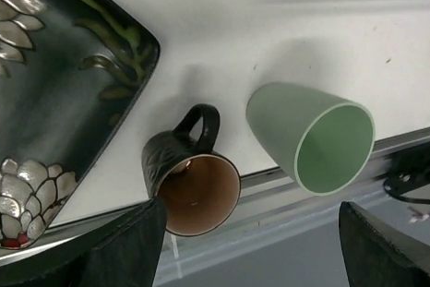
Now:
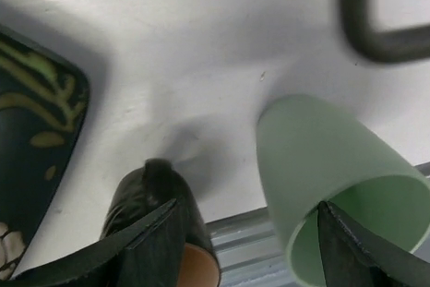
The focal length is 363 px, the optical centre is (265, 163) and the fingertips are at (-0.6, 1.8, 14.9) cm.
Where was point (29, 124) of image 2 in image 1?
[104, 80]
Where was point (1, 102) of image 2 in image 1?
[89, 63]
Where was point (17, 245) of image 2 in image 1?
[70, 183]
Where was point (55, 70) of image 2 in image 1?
[140, 40]
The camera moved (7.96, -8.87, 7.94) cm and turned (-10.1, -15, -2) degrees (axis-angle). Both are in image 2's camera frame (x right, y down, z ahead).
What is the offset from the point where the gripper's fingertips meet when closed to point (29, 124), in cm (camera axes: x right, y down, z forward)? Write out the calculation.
In image 1: (104, 80)
Lens distortion: small
With the camera's turn undone = (104, 80) rotated by (10.1, 15, 2) degrees = (206, 14)
Shift in x = 206 - 29 = 177 px
Pixels from centre = 206 - 265 = -59 px
Depth = (focal length * move right - pixels from centre * move ahead) / shift = (363 * 7.96 - (-59) * 7.94) / 177 = (2889.48 - (-468.46)) / 177 = 3357.94 / 177 = 19.0 cm
Right of the camera ≈ -12.6 cm
Down from the camera ≈ -2.1 cm
From the fingertips = (right, down, depth) - fingertips = (-12.6, -2.1, 19.0) - (-0.6, 1.8, 14.9) = (-12.0, -3.9, 4.1) cm
Is that point where the fingertips would close? no
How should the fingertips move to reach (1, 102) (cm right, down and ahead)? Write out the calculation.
In image 1: (89, 63)
Lens distortion: small
With the camera's turn undone = (89, 63) rotated by (10.1, 15, 2) degrees = (193, -3)
Shift in x = 193 - 1 = 192 px
Pixels from centre = 193 - 265 = -72 px
Depth = (focal length * move right - pixels from centre * move ahead) / shift = (363 * 7.96 - (-72) * 7.94) / 192 = (2889.48 - (-571.68)) / 192 = 3461.16 / 192 = 18.0 cm
Right of the camera ≈ -13.3 cm
Down from the camera ≈ -3.1 cm
From the fingertips = (right, down, depth) - fingertips = (-13.3, -3.1, 18.0) - (-0.6, 1.8, 14.9) = (-12.7, -4.9, 3.1) cm
Is that point where the fingertips would close? no
